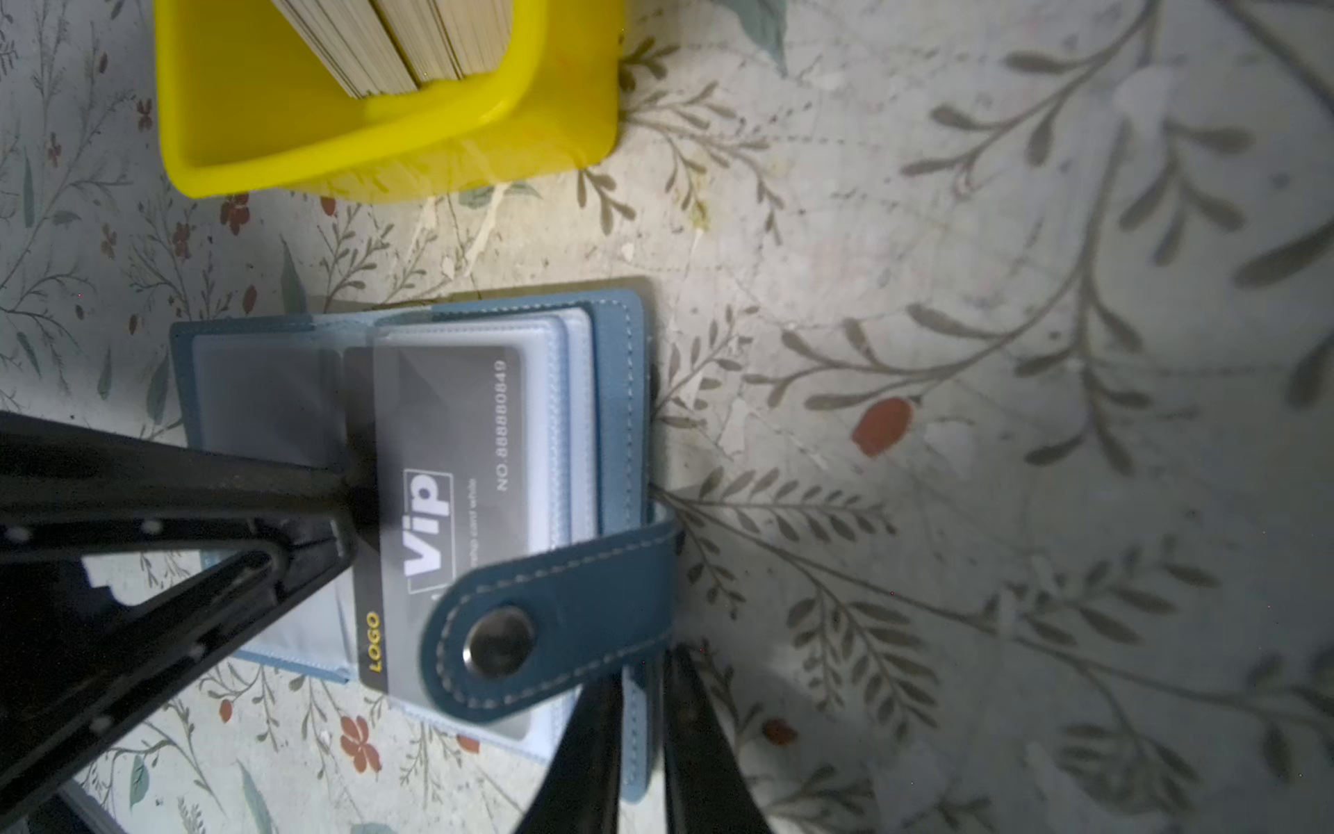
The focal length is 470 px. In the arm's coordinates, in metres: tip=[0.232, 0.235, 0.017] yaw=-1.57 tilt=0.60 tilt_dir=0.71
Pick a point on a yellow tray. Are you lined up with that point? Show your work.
Yellow tray: pixel (261, 119)
Spot straight below the gripper: (649, 676)
Error right in the image ~ -0.086 m
Error up in the image ~ 0.111 m
Image right, in the arm's axes = (cos(yaw), sin(yaw)) = (cos(-1.57), sin(-1.57)) = (0.001, -1.000)
Image up, in the arm's axes = (-sin(yaw), cos(yaw)) = (1.000, 0.001)
Move = error right * image right + error up * image up = -0.086 * (0.001, -1.000) + 0.111 * (1.000, 0.001) = (0.111, 0.086) m
New position = tip + move = (0.232, 0.235) + (0.111, 0.086) = (0.343, 0.321) m
Length of the move = sqrt(0.111**2 + 0.086**2) = 0.140 m
Lined up (within 0.02 m)? 0.140 >= 0.02, so no
